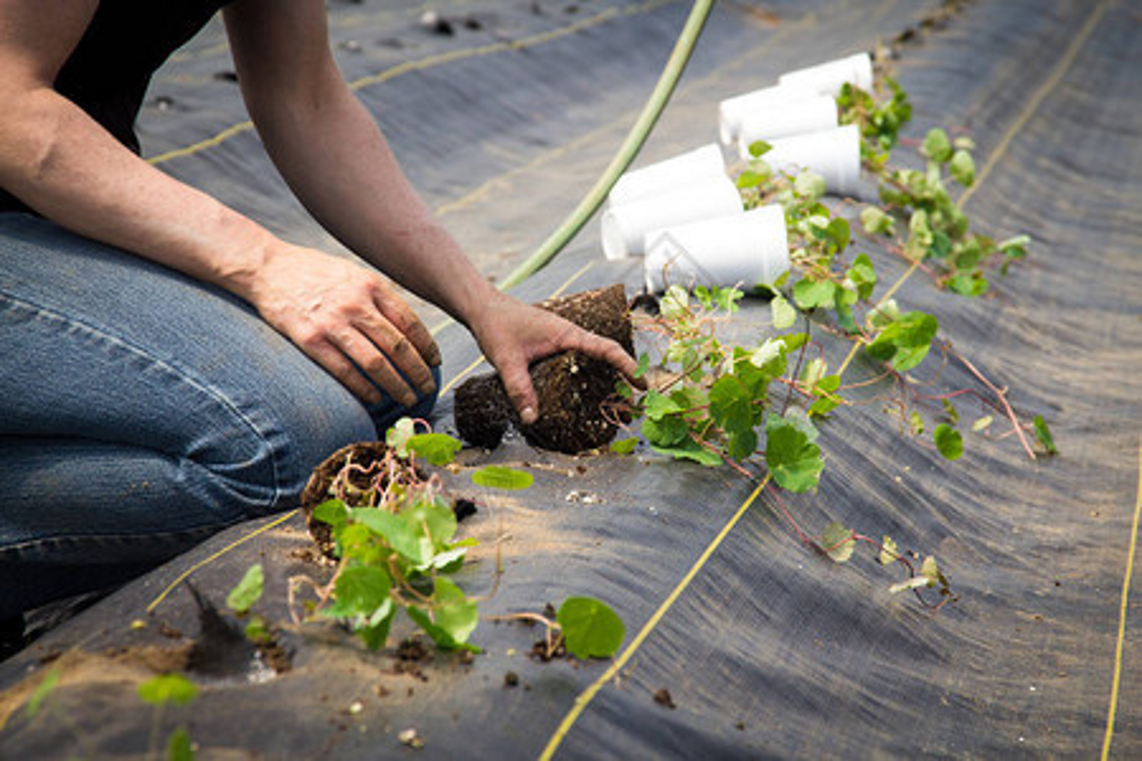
how wide would u say the dark soil clump at (557,384) is
Reply in plain English.
From the image, the width of the dark soil clump at (557,384) is estimated at 0.4 ft.
What distance is the white plastic pot at (719,252) from the camera at? Reply in plain English.
The z-distance from the camera to the white plastic pot at (719,252) is 5.5 ft.
